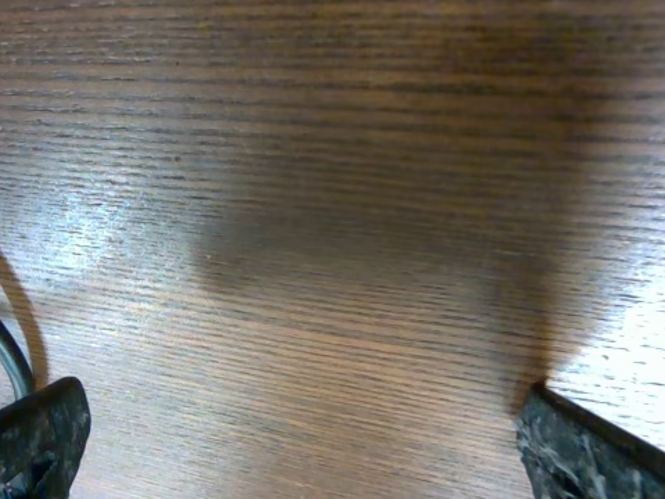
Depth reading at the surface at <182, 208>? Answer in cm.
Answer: 9.2 cm
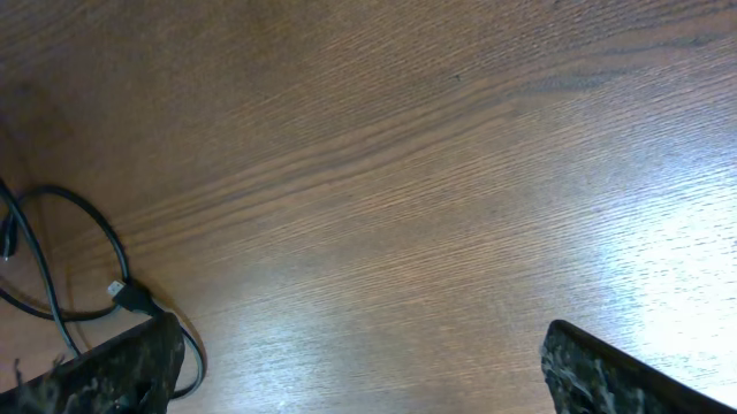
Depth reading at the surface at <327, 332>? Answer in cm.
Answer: 30.6 cm
